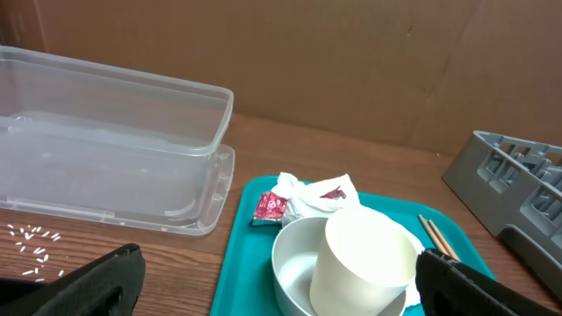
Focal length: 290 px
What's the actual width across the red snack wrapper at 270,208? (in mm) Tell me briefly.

30 millimeters or so.

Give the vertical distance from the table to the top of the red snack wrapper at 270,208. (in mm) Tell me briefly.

Its top is 32 millimeters up.

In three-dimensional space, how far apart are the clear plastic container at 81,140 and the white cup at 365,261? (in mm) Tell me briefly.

Straight line: 258 millimeters.

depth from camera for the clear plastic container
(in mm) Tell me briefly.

Depth: 250 millimeters.

